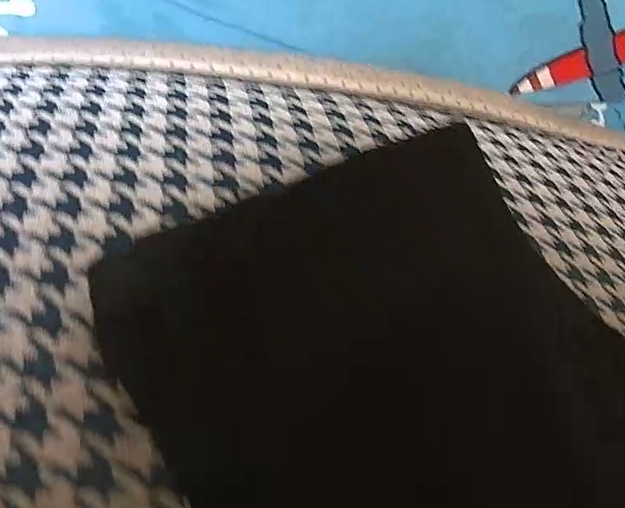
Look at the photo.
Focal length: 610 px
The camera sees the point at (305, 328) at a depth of 217 millimeters.
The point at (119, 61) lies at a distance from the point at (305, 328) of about 256 millimeters.
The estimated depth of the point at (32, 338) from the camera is 212 millimeters.
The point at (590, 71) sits 502 millimeters from the camera.
